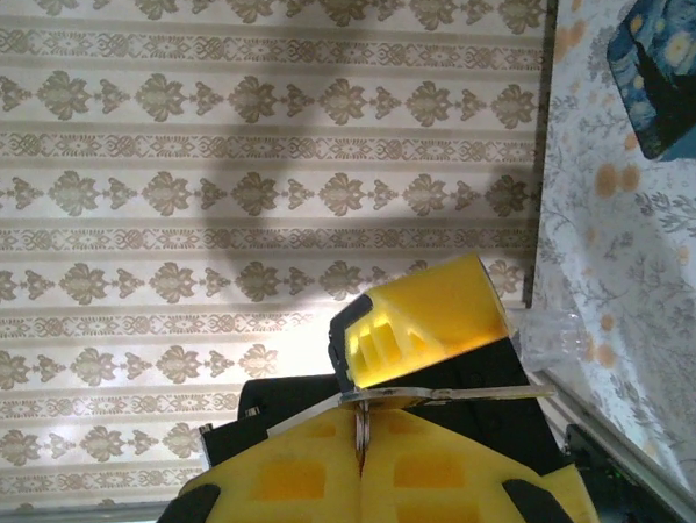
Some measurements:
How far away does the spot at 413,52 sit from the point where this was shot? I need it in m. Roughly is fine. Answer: 0.68 m.
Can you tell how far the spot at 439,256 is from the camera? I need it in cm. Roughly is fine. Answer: 75 cm.
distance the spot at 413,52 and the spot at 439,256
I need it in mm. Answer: 321 mm.
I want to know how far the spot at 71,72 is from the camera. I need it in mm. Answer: 655 mm.
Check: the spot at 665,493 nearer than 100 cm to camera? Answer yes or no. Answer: Yes.
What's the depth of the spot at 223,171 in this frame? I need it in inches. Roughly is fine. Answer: 28 in.
